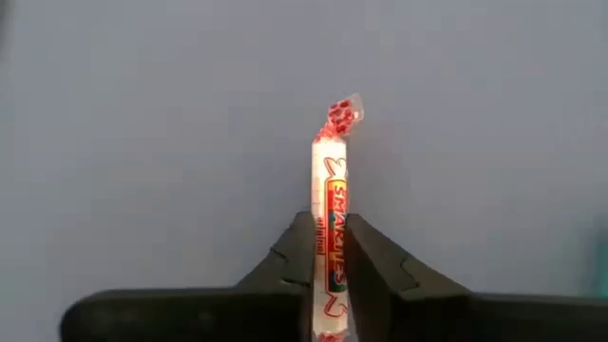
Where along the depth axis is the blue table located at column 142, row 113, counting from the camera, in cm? Roughly 13 cm.
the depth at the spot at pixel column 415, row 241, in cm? Around 11 cm.
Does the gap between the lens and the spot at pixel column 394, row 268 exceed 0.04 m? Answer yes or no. Yes
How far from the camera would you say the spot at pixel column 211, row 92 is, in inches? That's 5 in.
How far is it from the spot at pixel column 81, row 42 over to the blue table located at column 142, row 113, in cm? About 5 cm.
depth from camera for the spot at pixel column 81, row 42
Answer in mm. About 141 mm from the camera.
